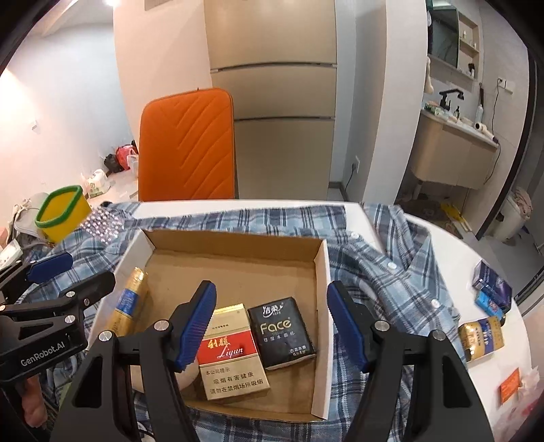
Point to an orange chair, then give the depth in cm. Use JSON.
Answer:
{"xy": [189, 145], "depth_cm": 48.5}

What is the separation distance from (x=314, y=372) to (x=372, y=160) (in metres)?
1.073

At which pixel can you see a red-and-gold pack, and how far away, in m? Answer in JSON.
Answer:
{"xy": [229, 354], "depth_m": 0.156}

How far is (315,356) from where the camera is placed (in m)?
0.170

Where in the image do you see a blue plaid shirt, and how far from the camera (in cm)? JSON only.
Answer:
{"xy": [390, 282], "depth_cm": 19.2}

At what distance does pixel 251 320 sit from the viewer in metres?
0.184

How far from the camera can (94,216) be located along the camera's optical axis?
290 mm

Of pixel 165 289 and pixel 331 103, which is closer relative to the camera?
pixel 165 289

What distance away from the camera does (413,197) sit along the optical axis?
4.809 ft

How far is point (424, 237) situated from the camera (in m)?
0.242

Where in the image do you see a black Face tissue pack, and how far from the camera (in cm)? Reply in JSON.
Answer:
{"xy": [282, 332], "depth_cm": 17.3}

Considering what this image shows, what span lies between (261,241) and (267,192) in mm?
867

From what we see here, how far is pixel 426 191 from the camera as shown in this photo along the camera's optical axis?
149.7 cm

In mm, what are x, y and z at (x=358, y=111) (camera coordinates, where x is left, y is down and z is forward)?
(-535, -723, 1057)

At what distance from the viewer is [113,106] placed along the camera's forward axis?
6.358 ft

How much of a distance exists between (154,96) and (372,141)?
1466 millimetres

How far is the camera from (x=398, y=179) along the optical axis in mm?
1028

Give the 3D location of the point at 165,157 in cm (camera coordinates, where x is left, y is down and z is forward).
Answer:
(30.9, -21.0, 52.6)

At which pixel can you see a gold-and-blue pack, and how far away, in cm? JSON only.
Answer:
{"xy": [127, 302], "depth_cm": 16.0}

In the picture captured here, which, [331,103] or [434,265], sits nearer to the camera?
[434,265]

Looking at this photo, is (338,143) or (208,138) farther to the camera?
(338,143)

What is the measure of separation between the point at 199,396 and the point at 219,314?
0.087 metres

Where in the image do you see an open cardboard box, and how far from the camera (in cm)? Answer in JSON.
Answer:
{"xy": [235, 238], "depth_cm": 23.8}
